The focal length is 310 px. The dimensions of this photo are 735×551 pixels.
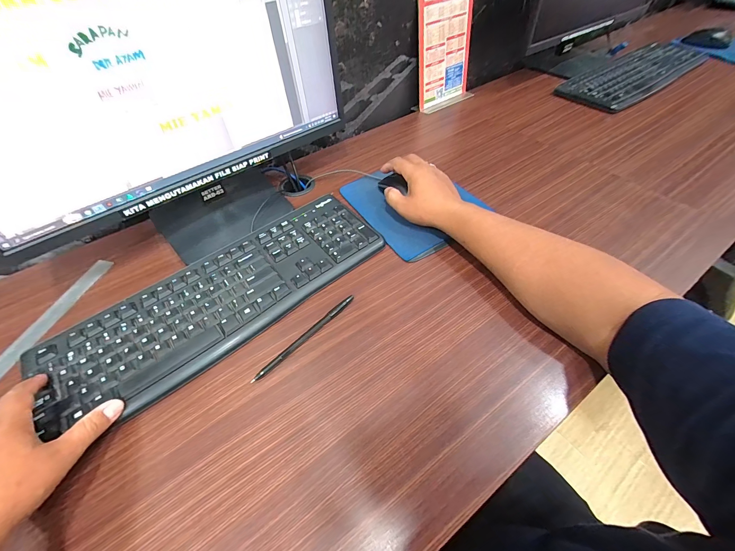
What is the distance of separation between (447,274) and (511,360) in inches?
5.27

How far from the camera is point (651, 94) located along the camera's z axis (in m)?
0.700

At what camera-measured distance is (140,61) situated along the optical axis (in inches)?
13.44

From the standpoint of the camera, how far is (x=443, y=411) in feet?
1.025

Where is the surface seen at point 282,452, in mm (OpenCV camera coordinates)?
(-81, 170, 298)

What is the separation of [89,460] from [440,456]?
1.121ft

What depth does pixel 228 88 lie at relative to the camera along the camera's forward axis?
408 millimetres

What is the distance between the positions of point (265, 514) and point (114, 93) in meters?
0.457

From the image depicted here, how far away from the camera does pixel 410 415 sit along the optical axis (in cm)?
31.2

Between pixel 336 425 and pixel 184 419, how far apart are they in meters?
0.159

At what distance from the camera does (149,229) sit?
1.716ft

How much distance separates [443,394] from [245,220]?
0.390 meters

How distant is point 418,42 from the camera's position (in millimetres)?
641

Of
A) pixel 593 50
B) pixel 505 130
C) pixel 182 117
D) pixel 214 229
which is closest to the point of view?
pixel 182 117

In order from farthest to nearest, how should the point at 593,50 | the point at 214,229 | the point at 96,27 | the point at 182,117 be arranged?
the point at 593,50, the point at 214,229, the point at 182,117, the point at 96,27

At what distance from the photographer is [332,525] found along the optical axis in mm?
262

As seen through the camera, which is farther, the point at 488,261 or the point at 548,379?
the point at 488,261

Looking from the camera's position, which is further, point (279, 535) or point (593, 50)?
point (593, 50)

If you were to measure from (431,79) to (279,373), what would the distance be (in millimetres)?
702

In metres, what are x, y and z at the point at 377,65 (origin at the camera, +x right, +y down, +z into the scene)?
(0.020, -0.429, 0.634)

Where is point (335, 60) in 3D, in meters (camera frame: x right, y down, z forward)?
(-0.049, -0.329, 0.474)

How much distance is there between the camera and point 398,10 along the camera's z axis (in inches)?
23.13
